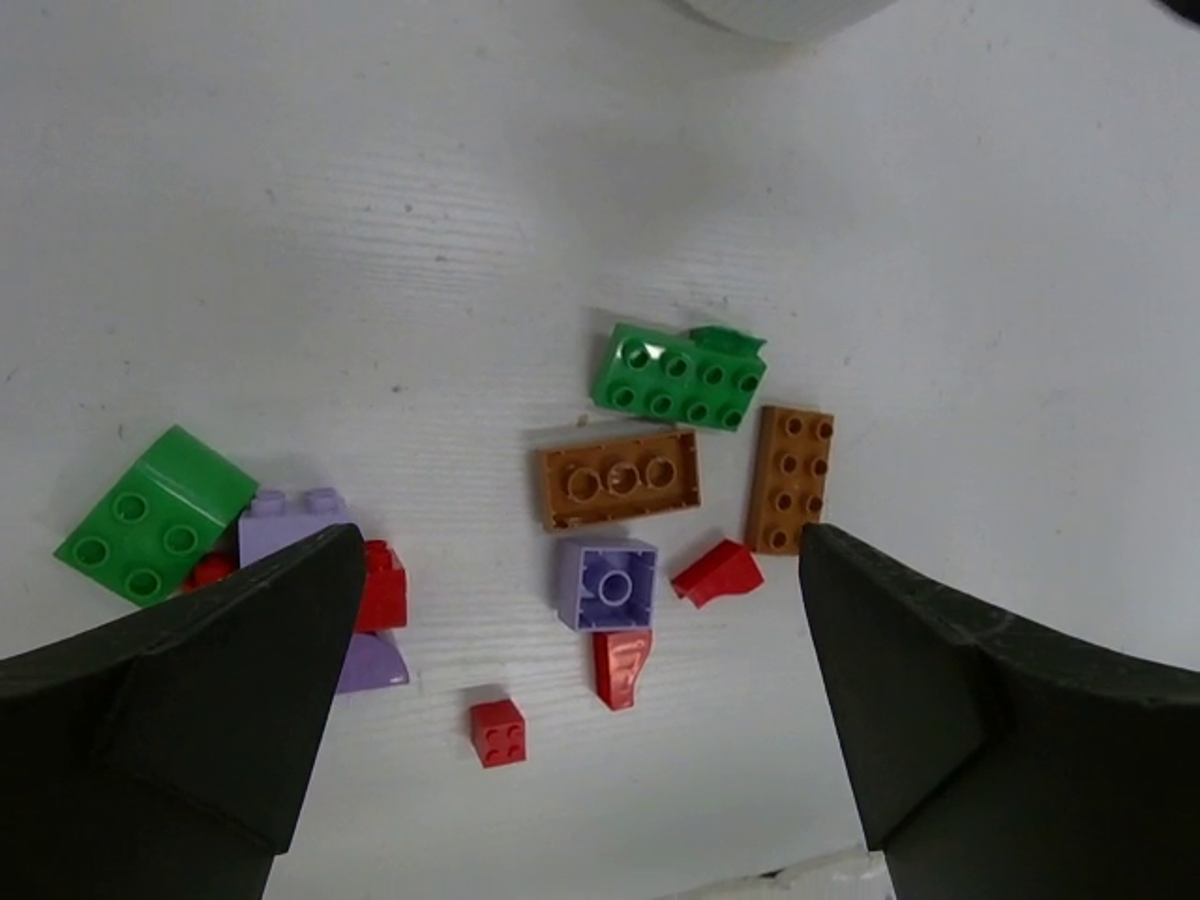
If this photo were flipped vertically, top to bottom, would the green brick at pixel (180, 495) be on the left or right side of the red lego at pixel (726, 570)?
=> left
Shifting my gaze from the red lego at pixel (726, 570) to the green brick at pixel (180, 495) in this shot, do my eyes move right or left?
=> left
